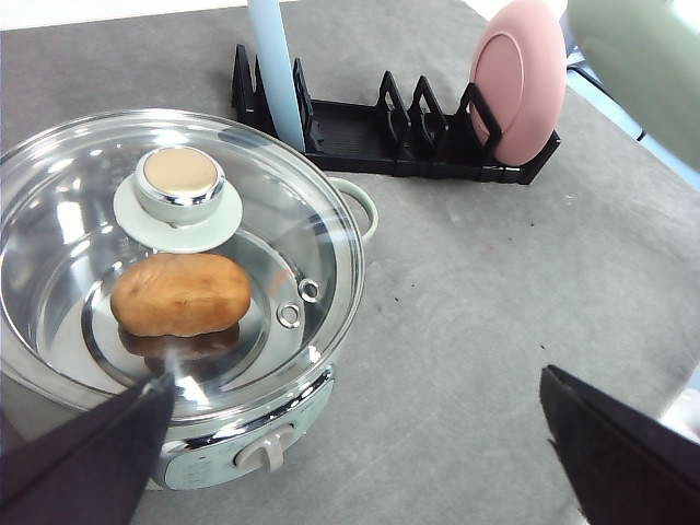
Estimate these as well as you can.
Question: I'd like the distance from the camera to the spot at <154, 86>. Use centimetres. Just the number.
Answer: 61.5

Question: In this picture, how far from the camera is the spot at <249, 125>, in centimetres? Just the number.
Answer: 52.7

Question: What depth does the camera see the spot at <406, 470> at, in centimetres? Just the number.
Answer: 41.4

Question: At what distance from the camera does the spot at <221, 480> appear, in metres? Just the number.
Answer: 0.316

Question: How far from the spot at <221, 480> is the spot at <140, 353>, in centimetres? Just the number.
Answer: 12.0

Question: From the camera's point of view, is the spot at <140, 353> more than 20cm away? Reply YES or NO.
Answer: YES.

